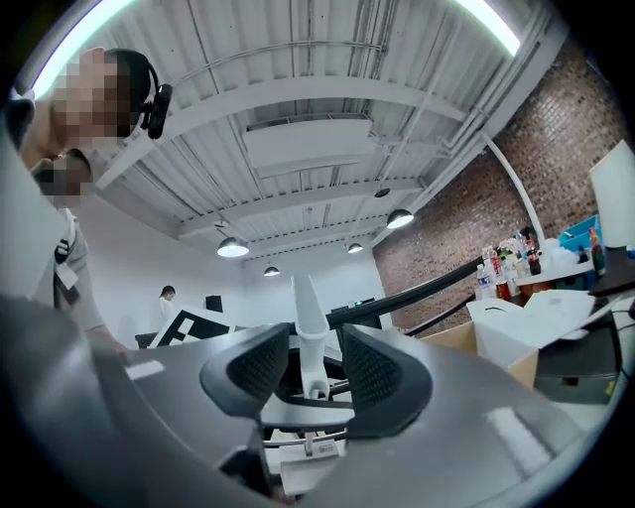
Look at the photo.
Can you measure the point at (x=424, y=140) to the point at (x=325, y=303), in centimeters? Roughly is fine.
564 centimeters.
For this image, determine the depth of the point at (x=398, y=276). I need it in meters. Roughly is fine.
4.89 meters.
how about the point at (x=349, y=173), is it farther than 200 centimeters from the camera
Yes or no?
Yes.
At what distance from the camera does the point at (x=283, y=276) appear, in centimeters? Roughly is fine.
581 centimeters.
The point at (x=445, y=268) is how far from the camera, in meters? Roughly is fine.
2.84 meters.
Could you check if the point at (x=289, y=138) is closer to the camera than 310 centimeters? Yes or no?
Yes.
